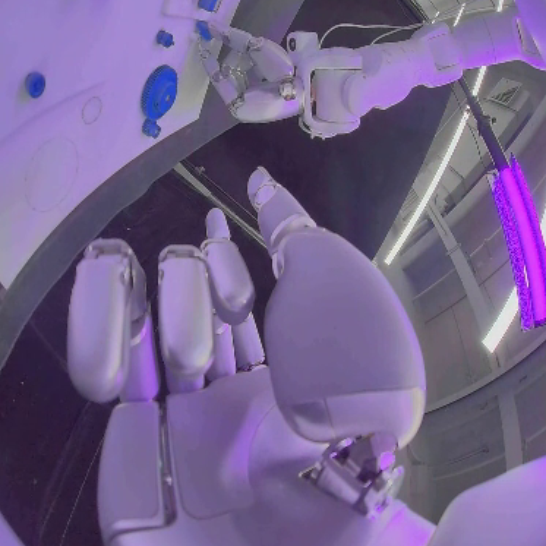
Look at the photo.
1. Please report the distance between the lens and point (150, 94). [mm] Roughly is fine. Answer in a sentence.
The depth of point (150, 94) is 168 mm.
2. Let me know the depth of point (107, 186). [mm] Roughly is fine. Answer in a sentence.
Relative to the camera, point (107, 186) sits at a depth of 204 mm.
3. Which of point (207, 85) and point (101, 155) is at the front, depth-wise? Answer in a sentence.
In the depth comparison of point (207, 85) and point (101, 155), the closer one is point (101, 155).
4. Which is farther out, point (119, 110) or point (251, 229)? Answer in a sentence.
Looking at point (119, 110) and point (251, 229), the one further back is point (251, 229).
